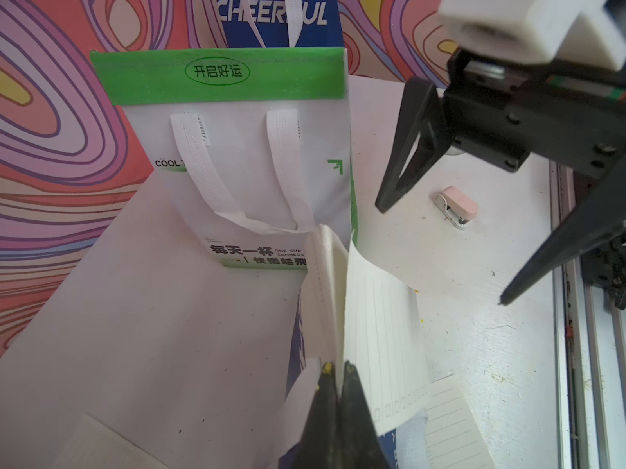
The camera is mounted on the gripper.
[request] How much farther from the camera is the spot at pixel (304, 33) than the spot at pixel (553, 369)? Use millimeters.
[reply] It's 137 millimeters farther away.
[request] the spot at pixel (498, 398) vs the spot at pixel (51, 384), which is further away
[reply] The spot at pixel (51, 384), by depth.
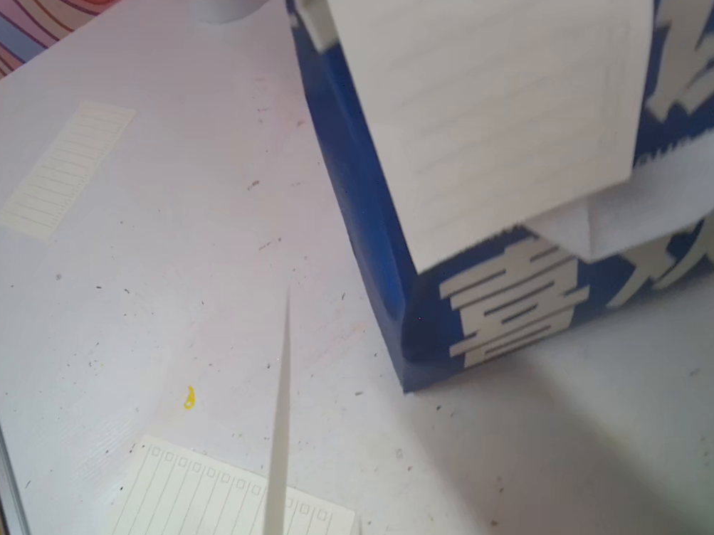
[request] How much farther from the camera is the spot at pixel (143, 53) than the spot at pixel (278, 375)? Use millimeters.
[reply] It's 195 millimeters farther away.
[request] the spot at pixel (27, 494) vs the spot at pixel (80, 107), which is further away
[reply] The spot at pixel (80, 107), by depth.
